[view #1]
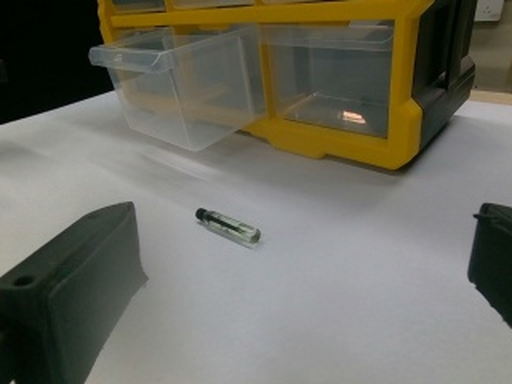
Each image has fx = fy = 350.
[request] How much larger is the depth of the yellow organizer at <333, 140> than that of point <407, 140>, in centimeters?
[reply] approximately 4.3 cm
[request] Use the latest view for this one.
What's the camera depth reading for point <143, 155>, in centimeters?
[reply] approximately 35.4 cm
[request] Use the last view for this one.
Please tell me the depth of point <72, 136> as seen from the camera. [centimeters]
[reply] approximately 43.1 cm
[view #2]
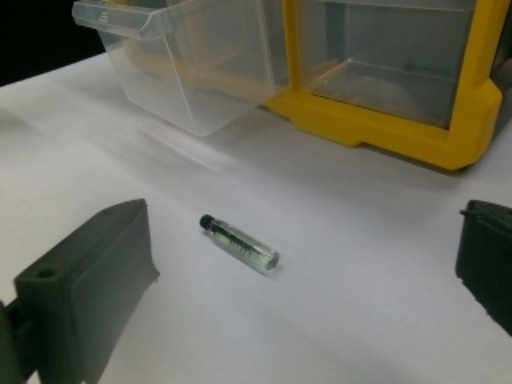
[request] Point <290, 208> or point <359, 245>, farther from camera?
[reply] point <290, 208>
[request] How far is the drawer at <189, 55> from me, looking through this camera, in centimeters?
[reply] approximately 20.1 cm
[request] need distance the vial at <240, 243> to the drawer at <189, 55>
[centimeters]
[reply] approximately 11.2 cm
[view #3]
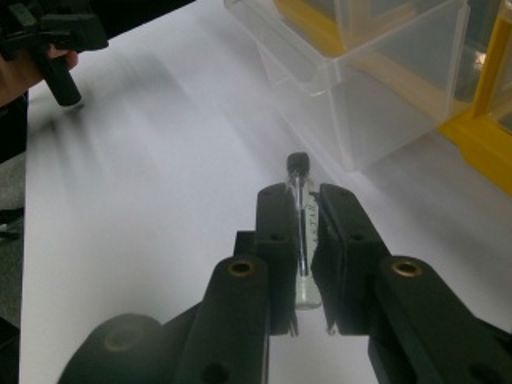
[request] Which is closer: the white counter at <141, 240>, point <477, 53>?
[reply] point <477, 53>
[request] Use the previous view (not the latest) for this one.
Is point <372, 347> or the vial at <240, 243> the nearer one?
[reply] point <372, 347>
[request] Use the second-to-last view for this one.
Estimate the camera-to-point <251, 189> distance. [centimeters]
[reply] approximately 22.2 cm
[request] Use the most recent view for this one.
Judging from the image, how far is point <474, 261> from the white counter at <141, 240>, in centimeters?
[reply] approximately 20.8 cm
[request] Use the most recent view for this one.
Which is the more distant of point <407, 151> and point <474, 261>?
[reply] point <407, 151>
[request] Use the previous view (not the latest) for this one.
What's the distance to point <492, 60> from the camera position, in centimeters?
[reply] approximately 15.9 cm
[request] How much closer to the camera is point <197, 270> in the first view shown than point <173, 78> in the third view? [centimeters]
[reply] 16.2 cm
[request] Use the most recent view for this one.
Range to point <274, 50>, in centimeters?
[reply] approximately 16.9 cm
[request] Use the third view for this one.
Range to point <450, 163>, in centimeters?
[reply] approximately 21.4 cm
